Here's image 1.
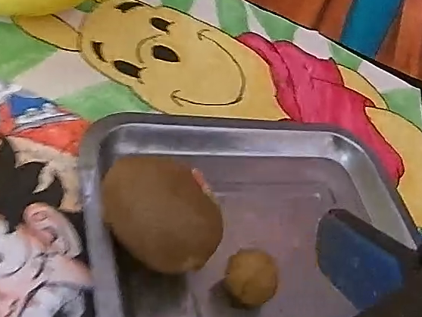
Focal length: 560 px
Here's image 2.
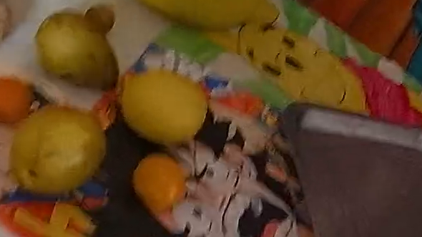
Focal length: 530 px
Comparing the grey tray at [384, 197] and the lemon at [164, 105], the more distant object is the grey tray.
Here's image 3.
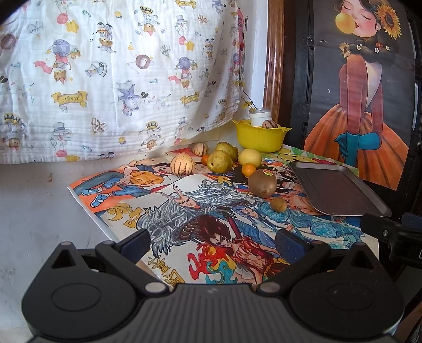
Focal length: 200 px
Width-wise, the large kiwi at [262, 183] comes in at 5.5 cm.
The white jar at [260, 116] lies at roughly 63.8 cm from the camera.
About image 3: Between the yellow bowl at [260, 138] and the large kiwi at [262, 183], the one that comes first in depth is the large kiwi.
